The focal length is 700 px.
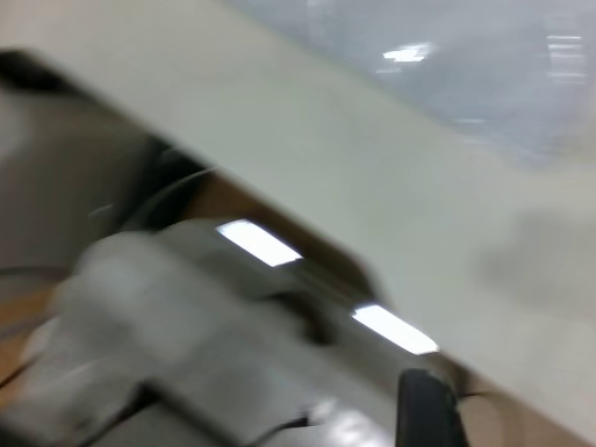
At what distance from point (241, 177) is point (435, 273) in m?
0.152

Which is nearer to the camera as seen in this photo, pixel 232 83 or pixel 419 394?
pixel 419 394

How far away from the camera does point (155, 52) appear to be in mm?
515

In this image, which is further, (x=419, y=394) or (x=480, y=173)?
(x=480, y=173)

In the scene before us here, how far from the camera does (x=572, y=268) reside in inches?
17.83

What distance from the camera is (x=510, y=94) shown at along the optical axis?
44.6 centimetres

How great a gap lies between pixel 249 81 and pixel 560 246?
0.770ft

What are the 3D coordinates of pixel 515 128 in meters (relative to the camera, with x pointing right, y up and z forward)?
(0.136, 0.060, 0.448)

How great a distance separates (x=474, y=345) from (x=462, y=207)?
0.309 ft

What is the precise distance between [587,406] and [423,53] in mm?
252

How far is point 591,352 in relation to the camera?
45.8 cm

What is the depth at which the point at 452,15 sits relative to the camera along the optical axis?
0.448 m

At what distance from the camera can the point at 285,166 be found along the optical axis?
1.633 feet

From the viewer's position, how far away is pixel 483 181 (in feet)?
1.509

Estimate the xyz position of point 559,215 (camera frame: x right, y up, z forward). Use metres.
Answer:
(0.164, 0.005, 0.450)

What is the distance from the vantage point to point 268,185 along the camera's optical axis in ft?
1.651

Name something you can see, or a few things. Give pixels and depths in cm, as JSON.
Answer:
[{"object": "bag", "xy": [444, 23], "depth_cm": 45.0}]

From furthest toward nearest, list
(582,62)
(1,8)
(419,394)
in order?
1. (1,8)
2. (582,62)
3. (419,394)
